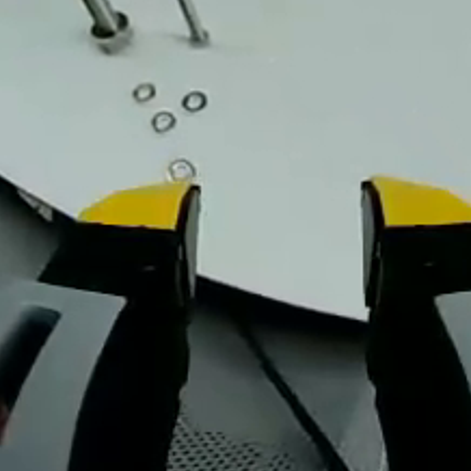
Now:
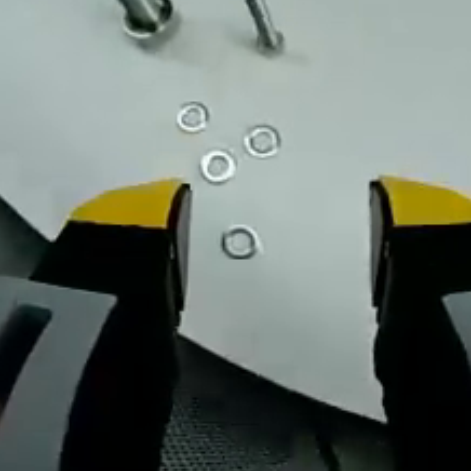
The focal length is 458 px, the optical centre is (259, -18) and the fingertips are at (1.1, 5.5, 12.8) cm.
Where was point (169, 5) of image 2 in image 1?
[125, 20]
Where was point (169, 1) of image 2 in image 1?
[125, 17]
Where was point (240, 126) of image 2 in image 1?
[181, 96]
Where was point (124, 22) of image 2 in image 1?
[90, 33]
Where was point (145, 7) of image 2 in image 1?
[108, 18]
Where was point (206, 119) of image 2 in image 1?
[155, 95]
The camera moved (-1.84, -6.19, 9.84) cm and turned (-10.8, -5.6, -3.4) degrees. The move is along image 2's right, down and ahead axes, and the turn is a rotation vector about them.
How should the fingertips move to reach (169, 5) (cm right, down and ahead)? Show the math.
Match in image 1: (125, 20)
Lens distortion: small
With the camera's turn undone = (125, 20) rotated by (10.8, 5.6, 3.4) degrees = (173, -73)
Disparity in y = -73 − 5 = -78 px
Pixels from centre = -73 − (-18) = -55 px
Depth = (focal length × move down − pixels from centre × move ahead) / disparity = (458 × (-6.19) − (-55) × 9.84) / (-78) = (-2835.02 − (-541.2)) / (-78) = -2293.82 / (-78) = 29.4 cm
Right of the camera = (x − centre x) × depth / focal length = (169 − 259) × 29.4 / 458 = -5.8 cm
Down from the camera = (y − centre y) × depth / focal length = (5 − (-18)) × 29.4 / 458 = 1.5 cm
Offset = (right, down, depth) − fingertips = (-5.8, 1.5, 29.4) − (1.1, 5.5, 12.8) = (-6.9, -4.0, 16.6) cm
Is that point where the fingertips would close? no
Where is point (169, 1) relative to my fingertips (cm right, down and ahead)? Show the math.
Match in image 1: (125, 17)
Lens distortion: small
With the camera's turn undone = (125, 17) rotated by (10.8, 5.6, 3.4) degrees = (173, -76)
Disparity in y = -76 − 1 = -77 px
Pixels from centre = -76 − (-18) = -58 px
Depth = (focal length × move down − pixels from centre × move ahead) / disparity = (458 × (-6.19) − (-58) × 9.84) / (-77) = (-2835.02 − (-570.72)) / (-77) = -2264.3 / (-77) = 29.4 cm
Right of the camera = (x − centre x) × depth / focal length = (169 − 259) × 29.4 / 458 = -5.8 cm
Down from the camera = (y − centre y) × depth / focal length = (1 − (-18)) × 29.4 / 458 = 1.2 cm
Offset = (right, down, depth) − fingertips = (-5.8, 1.2, 29.4) − (1.1, 5.5, 12.8) = (-6.9, -4.3, 16.6) cm
Is that point where the fingertips would close? no
